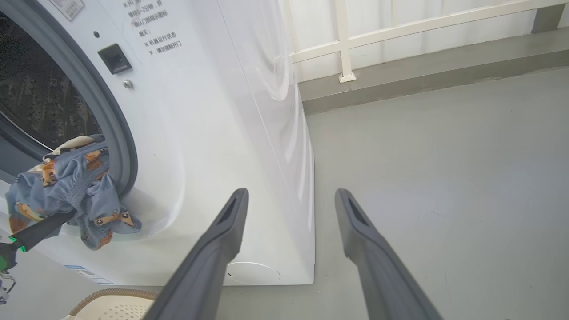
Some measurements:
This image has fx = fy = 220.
The latch socket at (115,58) is at a depth of 18.2 cm.
The scene depth at the grey gasket at (116,134) is 23.4 cm.
In camera coordinates, the blue label at (84,272) has a depth of 48.4 cm.
The estimated depth of the spot at pixel (111,178) from the camera is 28.2 cm.
In this image, the depth of the spot at pixel (149,126) is roughly 22.4 cm.
The spot at pixel (310,161) has a depth from the camera of 59.9 cm.
